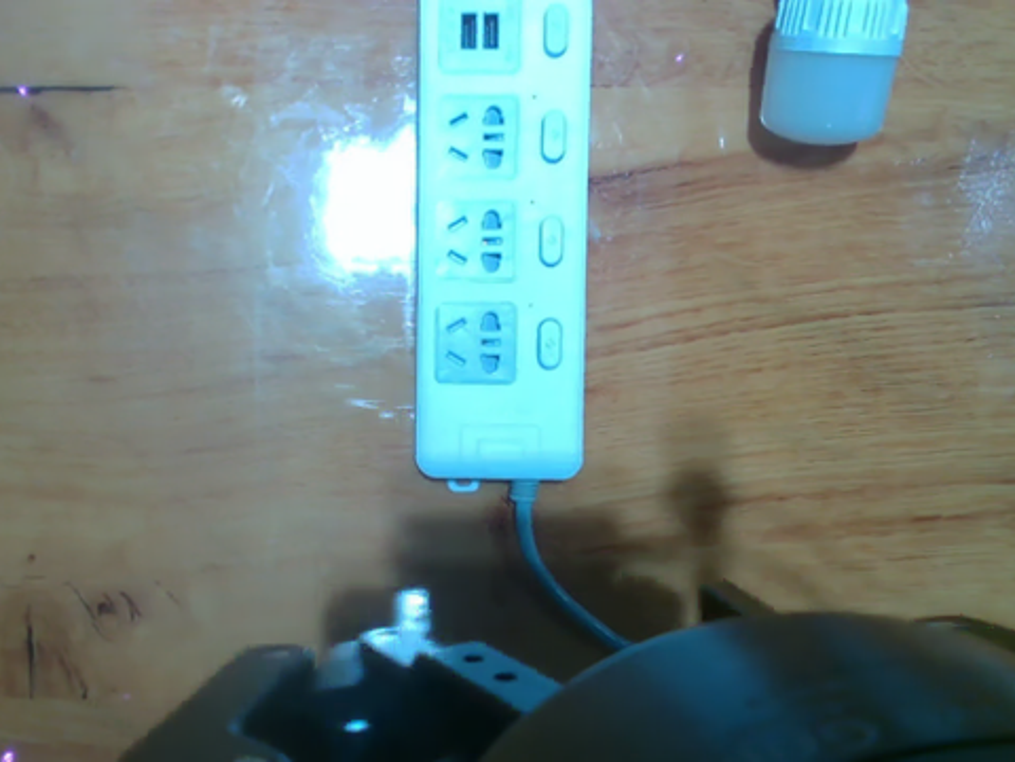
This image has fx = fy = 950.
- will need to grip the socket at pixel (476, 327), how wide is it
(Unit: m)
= 0.032
